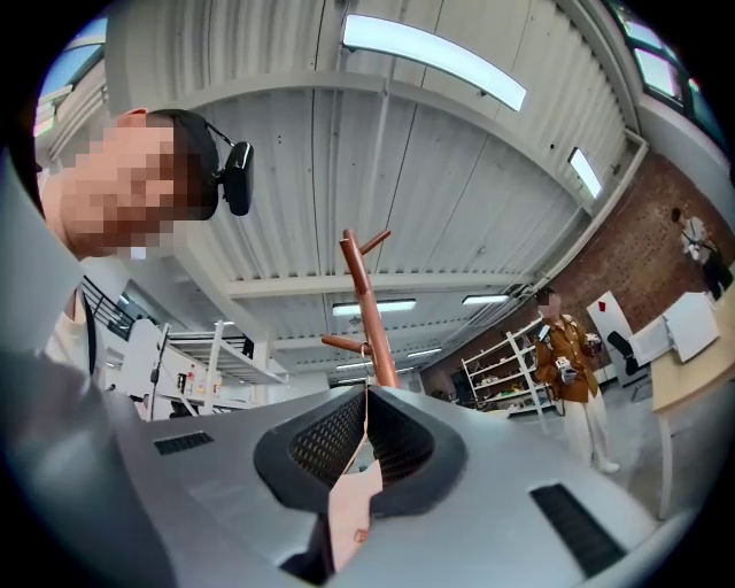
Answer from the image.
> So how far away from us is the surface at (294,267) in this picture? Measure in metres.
1.988 m
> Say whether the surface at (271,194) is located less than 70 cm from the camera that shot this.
Nope
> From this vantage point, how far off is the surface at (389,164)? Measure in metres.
1.232 m
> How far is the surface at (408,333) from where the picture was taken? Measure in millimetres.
4070 mm
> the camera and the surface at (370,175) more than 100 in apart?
Nope
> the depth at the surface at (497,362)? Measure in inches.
145.8 in
